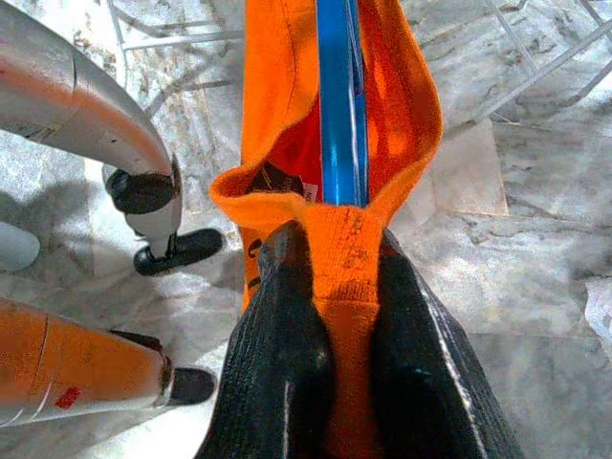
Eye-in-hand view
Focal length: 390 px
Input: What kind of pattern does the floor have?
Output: The floor has a grey and white marbled pattern.
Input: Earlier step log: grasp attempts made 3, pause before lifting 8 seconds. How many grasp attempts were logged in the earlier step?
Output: The log recorded 3 grasp attempts.
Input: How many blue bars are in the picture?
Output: There is one blue bar.
Input: Checking: how far is the blue bar @ (x=335, y=106) from my camera right now?
Output: 3.9in
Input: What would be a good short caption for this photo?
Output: Gripper holding orange fabric above a floor
